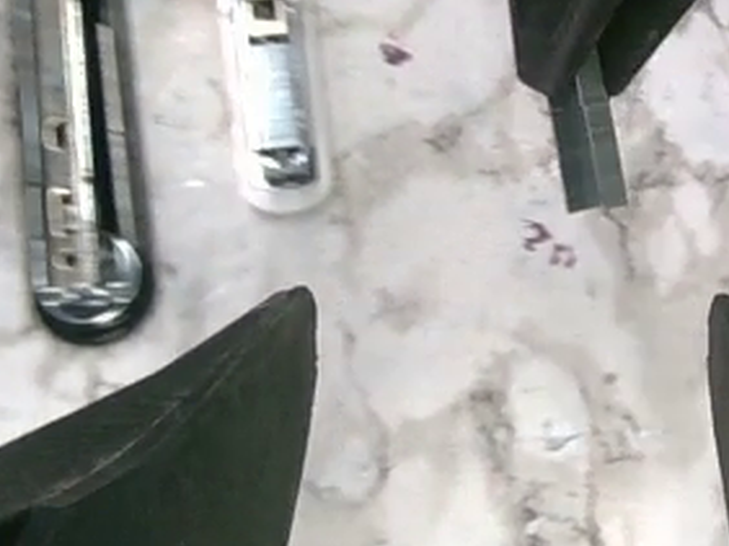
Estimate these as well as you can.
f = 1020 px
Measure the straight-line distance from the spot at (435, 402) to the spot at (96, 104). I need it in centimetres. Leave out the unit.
14.1
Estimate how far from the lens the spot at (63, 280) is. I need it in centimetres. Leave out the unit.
31.2
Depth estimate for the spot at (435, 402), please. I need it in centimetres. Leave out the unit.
33.8
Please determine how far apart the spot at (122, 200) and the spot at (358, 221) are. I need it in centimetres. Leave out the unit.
7.3
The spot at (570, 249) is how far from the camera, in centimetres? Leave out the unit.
34.3
